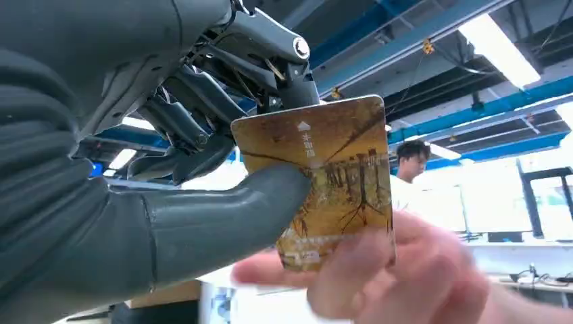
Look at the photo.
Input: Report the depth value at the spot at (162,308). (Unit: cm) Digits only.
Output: 88.6
